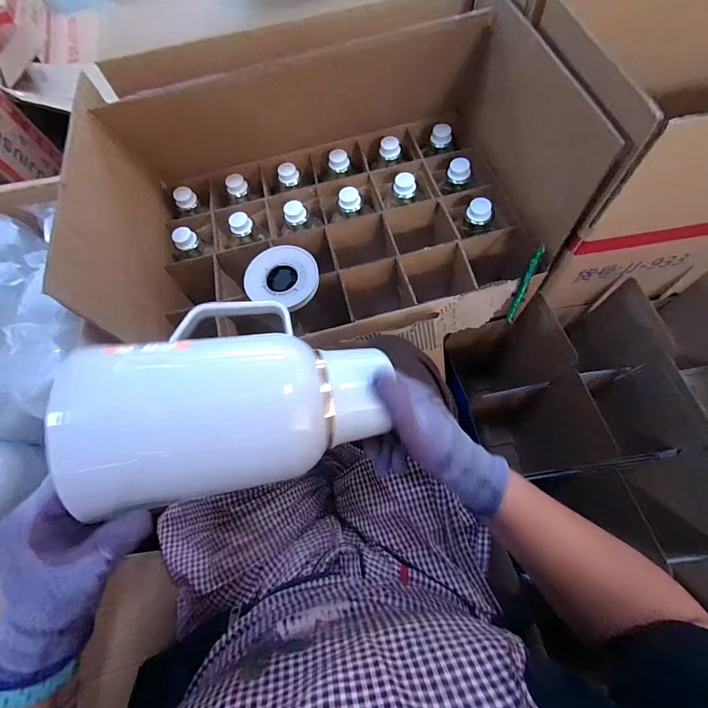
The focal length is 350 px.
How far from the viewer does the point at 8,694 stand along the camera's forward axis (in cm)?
22.2

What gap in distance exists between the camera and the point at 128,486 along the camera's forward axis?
0.741 ft

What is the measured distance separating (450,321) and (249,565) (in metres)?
0.46

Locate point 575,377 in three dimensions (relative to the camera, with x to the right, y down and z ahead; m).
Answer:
(0.336, 0.036, 0.534)

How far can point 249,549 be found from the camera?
0.42 meters

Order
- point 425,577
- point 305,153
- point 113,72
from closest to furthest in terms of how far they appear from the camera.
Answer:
point 425,577
point 113,72
point 305,153

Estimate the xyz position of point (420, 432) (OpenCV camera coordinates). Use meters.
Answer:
(0.055, 0.065, 0.294)

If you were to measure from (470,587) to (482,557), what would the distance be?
33 millimetres

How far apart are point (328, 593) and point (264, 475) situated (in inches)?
7.00

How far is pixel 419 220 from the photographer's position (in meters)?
0.72

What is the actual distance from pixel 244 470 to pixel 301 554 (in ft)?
0.78

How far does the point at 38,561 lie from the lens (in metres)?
0.21

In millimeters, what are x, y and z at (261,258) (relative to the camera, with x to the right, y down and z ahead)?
(-161, -167, 616)

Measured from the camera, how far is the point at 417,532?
39.9cm

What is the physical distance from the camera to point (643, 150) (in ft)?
1.24

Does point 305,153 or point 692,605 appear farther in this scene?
point 305,153

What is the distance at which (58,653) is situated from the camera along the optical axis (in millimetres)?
233

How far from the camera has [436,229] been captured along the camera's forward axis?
2.517 ft

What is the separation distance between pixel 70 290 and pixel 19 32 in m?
1.88

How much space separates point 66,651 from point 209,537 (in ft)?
0.63

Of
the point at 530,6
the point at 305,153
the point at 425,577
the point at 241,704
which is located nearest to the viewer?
the point at 241,704

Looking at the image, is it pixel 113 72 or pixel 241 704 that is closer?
pixel 241 704

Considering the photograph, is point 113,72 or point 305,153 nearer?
point 113,72
